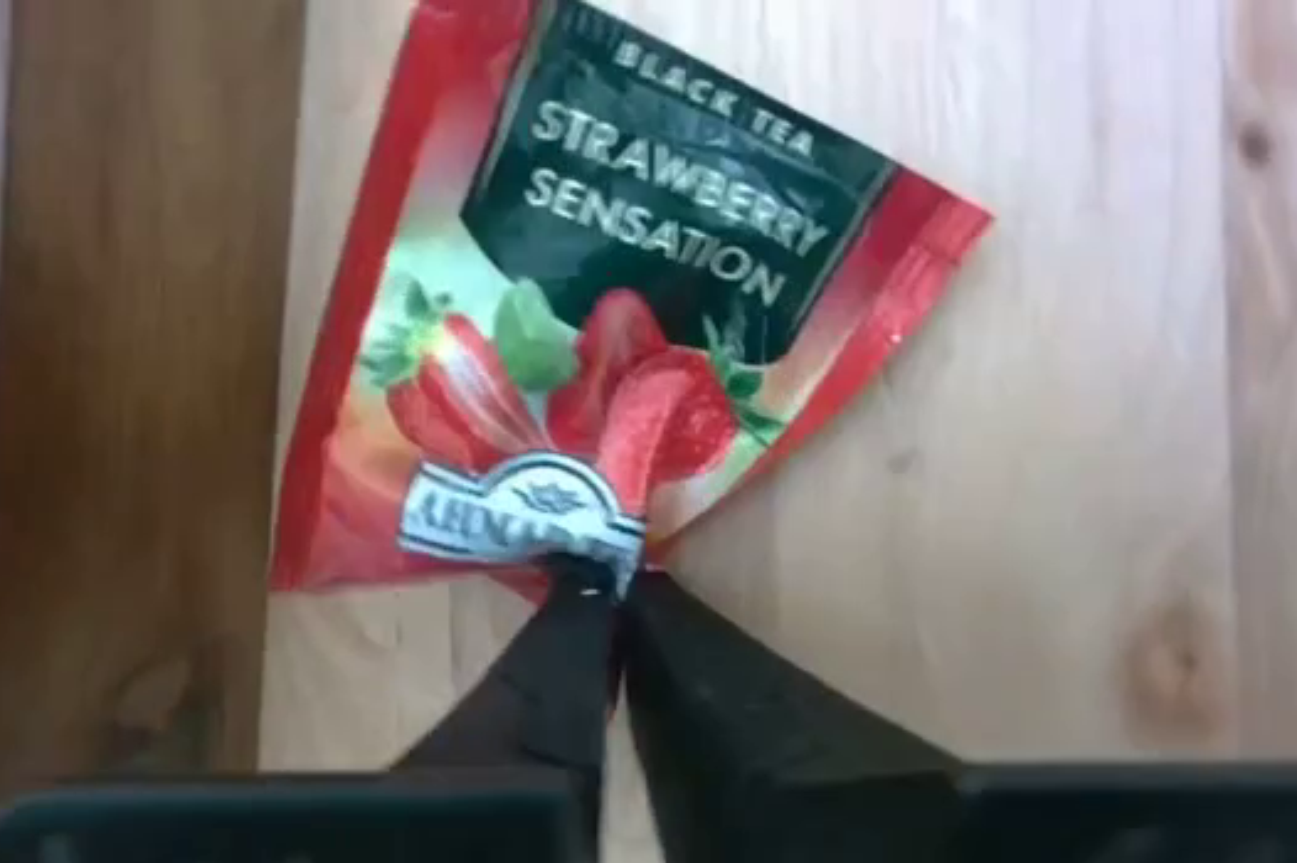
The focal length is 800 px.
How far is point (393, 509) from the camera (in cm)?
9.3
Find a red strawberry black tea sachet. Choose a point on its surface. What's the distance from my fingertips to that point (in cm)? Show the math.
Where the fingertips would meet: pixel (608, 592), depth ≈ 11.0 cm
Red strawberry black tea sachet: pixel (644, 267), depth ≈ 8.7 cm
Forward = object depth − fingertip depth = 8.7 − 11.0 = -2.3 cm
Right of the fingertips ≈ 0.2 cm
Down from the fingertips ≈ -3.9 cm
Total distance = √(forward² + right² + down²) = √((-2.3)² + 0.2² + (-3.9)²) = 4.5 cm
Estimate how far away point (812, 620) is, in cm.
9.0
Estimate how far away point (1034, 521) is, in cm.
8.0
